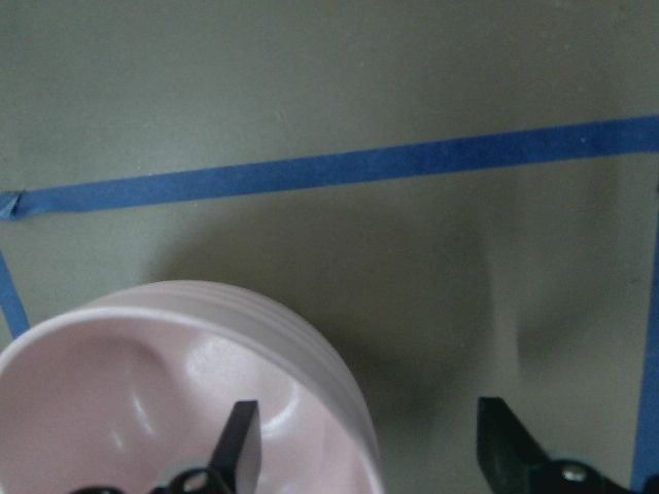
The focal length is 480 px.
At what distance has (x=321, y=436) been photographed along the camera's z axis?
0.572 feet

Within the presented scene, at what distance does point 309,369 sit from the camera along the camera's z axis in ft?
0.395

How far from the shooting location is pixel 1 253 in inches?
7.16

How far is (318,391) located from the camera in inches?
4.54

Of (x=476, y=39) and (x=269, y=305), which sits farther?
(x=269, y=305)

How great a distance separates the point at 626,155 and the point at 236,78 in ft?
0.379

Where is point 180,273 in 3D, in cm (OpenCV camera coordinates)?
(-5.4, 0.9, 17.2)

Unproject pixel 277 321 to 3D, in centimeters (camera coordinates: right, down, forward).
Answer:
(-1.5, 2.1, 13.7)

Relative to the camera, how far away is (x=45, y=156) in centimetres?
16.4

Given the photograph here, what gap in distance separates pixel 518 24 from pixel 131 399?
0.586ft

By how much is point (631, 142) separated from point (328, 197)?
88mm

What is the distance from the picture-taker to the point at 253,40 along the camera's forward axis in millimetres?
140

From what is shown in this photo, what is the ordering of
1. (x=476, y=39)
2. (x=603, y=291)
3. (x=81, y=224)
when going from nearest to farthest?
(x=476, y=39) < (x=603, y=291) < (x=81, y=224)

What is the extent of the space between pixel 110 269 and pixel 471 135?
134 millimetres

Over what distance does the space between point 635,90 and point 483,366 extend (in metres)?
0.097

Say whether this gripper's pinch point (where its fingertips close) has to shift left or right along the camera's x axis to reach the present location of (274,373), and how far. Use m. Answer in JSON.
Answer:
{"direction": "left", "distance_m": 0.033}

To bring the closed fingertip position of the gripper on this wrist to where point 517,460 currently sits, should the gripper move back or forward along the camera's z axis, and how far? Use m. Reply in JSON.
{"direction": "back", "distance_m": 0.043}

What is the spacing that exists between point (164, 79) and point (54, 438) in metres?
0.123

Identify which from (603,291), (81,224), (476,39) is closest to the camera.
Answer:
(476,39)

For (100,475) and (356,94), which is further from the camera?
(100,475)

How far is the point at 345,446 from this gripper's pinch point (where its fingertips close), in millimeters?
11

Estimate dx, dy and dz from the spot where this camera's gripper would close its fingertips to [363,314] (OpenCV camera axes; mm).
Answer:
(-1, -35, 6)

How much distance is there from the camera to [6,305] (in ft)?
0.625

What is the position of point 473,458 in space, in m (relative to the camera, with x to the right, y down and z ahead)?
(0.054, 0.080, 0.183)

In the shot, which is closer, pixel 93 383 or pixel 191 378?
pixel 93 383

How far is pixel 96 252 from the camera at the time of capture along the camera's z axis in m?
0.175

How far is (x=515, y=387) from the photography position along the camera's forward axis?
16.8 centimetres
